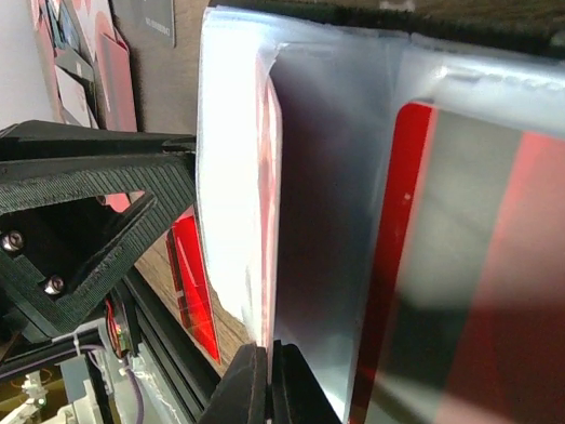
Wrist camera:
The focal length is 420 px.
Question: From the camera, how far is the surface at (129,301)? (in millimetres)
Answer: about 372 millimetres

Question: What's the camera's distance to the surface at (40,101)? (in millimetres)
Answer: about 629 millimetres

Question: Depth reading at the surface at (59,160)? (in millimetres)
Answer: about 132 millimetres

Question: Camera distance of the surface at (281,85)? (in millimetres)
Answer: about 95 millimetres

